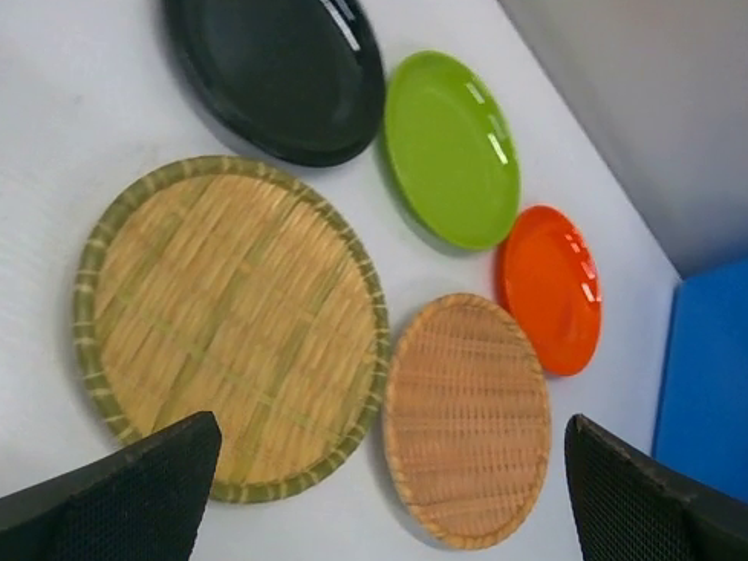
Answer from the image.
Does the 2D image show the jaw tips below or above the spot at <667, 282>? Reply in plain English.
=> The jaw tips appear below the spot at <667, 282> in the 2D image.
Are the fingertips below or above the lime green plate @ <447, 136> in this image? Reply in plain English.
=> In the image, the fingertips are below the lime green plate @ <447, 136>.
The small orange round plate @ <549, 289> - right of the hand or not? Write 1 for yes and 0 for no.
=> 1
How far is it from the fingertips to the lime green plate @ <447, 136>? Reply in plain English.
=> The gap between the jaw tips and the lime green plate @ <447, 136> is about 36cm.
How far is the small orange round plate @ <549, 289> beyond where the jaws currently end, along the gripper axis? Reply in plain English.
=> The remaining forward travel before the fingers are even with the small orange round plate @ <549, 289> is 30cm.
